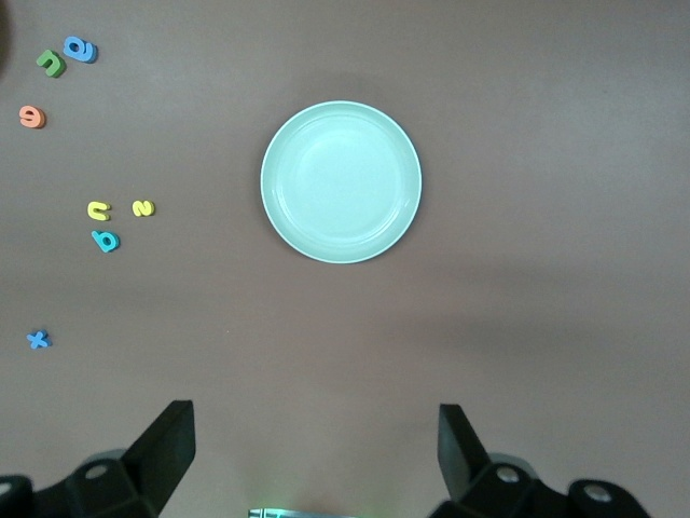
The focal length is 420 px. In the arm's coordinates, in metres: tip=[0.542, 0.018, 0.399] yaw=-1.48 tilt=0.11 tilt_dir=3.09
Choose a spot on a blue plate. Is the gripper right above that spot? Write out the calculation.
Blue plate: pixel (341, 172)
Going straight down, the gripper lands at: (340, 239)
Gap right in the image ≈ 0.002 m
Gap up in the image ≈ 0.087 m
Image right, in the arm's axes = (cos(yaw), sin(yaw)) = (cos(-1.48), sin(-1.48)) = (0.091, -0.996)
Image up, in the arm's axes = (-sin(yaw), cos(yaw)) = (0.996, 0.091)
Move = gap right × image right + gap up × image up = 0.002 × (0.091, -0.996) + 0.087 × (0.996, 0.091) = (0.087, 0.006) m
Target = tip + move = (0.542, 0.018) + (0.087, 0.006) = (0.629, 0.024) m
Distance to move = √(0.087² + 0.006²) = 0.087 m
Lined up (within 0.02 m)? 0.087 ≥ 0.02, so no
